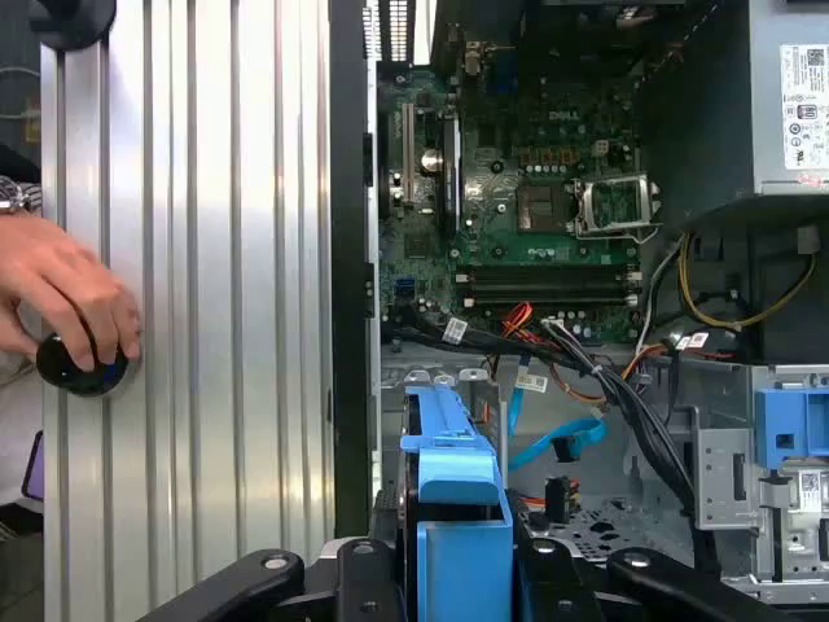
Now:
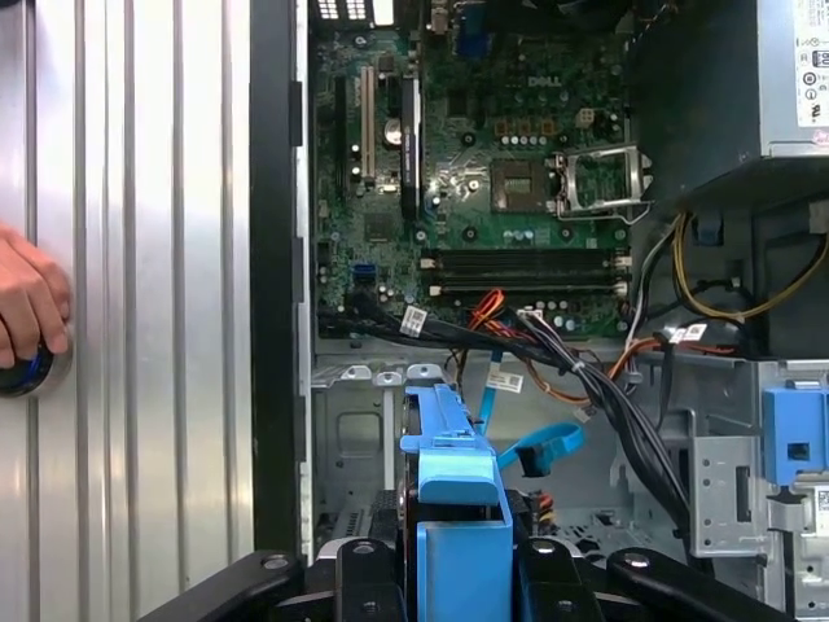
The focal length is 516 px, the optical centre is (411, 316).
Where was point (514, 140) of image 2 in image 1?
[538, 168]
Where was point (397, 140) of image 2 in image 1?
[433, 168]
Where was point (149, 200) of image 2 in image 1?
[210, 220]
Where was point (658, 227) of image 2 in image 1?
[665, 245]
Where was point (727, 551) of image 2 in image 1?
[726, 525]
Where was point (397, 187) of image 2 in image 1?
[433, 210]
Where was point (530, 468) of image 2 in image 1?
[564, 454]
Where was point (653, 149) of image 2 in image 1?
[661, 178]
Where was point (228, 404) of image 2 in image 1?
[281, 403]
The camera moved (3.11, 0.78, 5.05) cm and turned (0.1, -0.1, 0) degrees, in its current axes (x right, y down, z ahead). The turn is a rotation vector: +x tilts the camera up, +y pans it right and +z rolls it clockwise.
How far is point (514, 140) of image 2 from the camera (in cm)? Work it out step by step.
Same point in image 1: (538, 168)
Lens distortion: small
Corrected for the turn = (538, 168) rotated by (-0.1, 0.1, 0) degrees = (539, 169)
Disparity in y = 169 - 140 = 29 px
Pixels from centre = 169 - 316 = -147 px
Depth = (focal length * move down - pixels from centre * move ahead) / disparity = (516 * 0.78 - (-147) * 5.05) / 29 = (402.48 - (-742.35)) / 29 = 1144.83 / 29 = 39.5 cm
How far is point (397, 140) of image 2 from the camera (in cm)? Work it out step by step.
Same point in image 1: (433, 168)
Lens distortion: small
Corrected for the turn = (433, 168) rotated by (-0.1, 0.1, 0) degrees = (434, 169)
Disparity in x = 434 - 397 = 37 px
Pixels from centre = 434 - 411 = 23 px
Depth = (focal length * move right - pixels from centre * move ahead) / disparity = (516 * 3.11 - 23 * 5.05) / 37 = (1604.76 - 116.15) / 37 = 1488.61 / 37 = 40.2 cm
